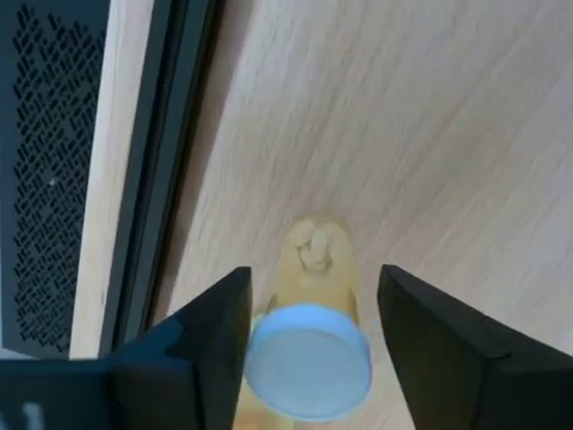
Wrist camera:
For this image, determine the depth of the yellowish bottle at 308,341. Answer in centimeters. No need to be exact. 8 cm
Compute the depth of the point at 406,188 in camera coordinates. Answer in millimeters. 126 mm
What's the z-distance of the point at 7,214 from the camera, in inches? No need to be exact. 21 in
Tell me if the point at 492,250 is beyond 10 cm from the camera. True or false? True
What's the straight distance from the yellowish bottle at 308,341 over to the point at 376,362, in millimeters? 92 mm
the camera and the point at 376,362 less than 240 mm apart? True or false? True
